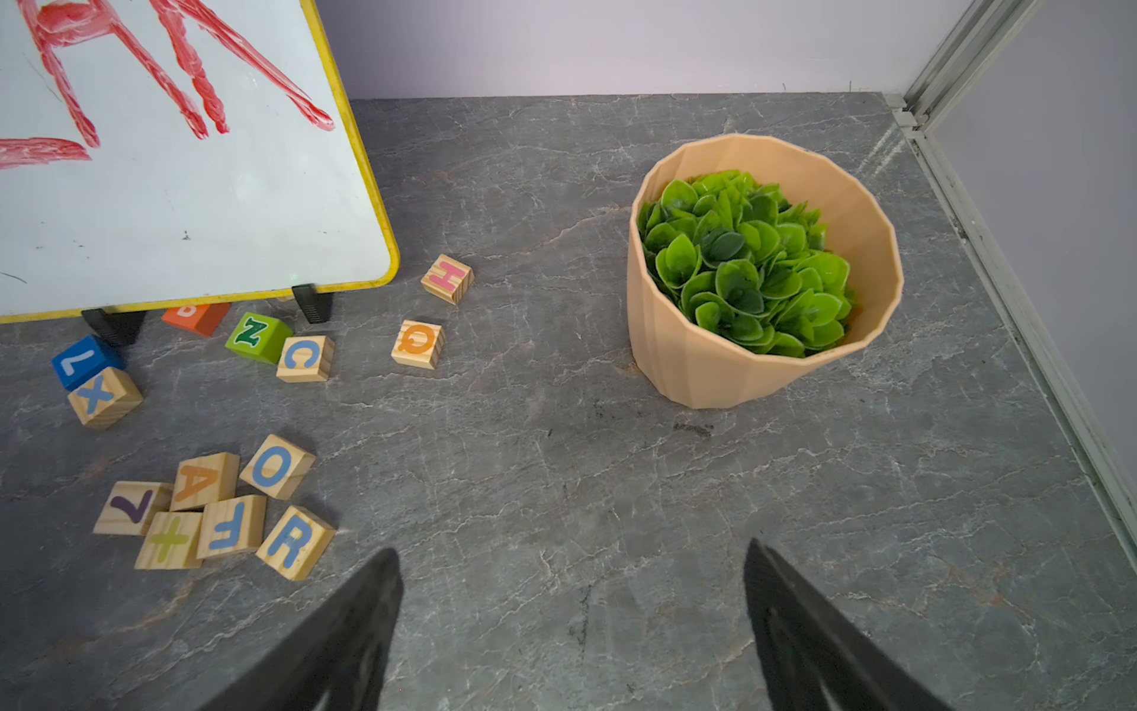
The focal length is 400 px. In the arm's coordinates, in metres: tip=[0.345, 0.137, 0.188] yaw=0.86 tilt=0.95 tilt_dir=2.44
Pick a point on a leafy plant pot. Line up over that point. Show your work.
Leafy plant pot: at (694, 364)
Spot straight below the gripper: (575, 574)
Offset right in the picture ~ 0.062 m
Offset up in the picture ~ 0.090 m
Picture right, in the arm's axes = (cos(yaw), sin(yaw)) = (cos(0.86), sin(0.86)) = (0.652, 0.758)
Picture up, in the arm's axes = (-sin(yaw), cos(yaw)) = (-0.758, 0.652)
Move = offset right * picture right + offset up * picture up = 0.062 * (0.652, 0.758) + 0.090 * (-0.758, 0.652) = (-0.028, 0.106) m
Target = tip + move = (0.345, 0.137) + (-0.028, 0.106) = (0.317, 0.243) m
Length of the move = sqrt((-0.028)**2 + 0.106**2) = 0.110 m
Lined up to begin with (within 0.02 m)? 0.110 >= 0.02, so no
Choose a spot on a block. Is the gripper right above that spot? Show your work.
Block: at (203, 480)
Spot straight below the gripper: (575, 574)
Offset right in the picture ~ -0.242 m
Offset up in the picture ~ 0.046 m
Picture right, in the arm's axes = (cos(yaw), sin(yaw)) = (cos(0.86), sin(0.86)) = (0.652, 0.758)
Picture up, in the arm's axes = (-sin(yaw), cos(yaw)) = (-0.758, 0.652)
Move = offset right * picture right + offset up * picture up = -0.242 * (0.652, 0.758) + 0.046 * (-0.758, 0.652) = (-0.193, -0.153) m
Target = tip + move = (0.345, 0.137) + (-0.193, -0.153) = (0.152, -0.016) m
Length of the move = sqrt((-0.193)**2 + (-0.153)**2) = 0.246 m
Lined up (within 0.02 m)? 0.246 >= 0.02, so no
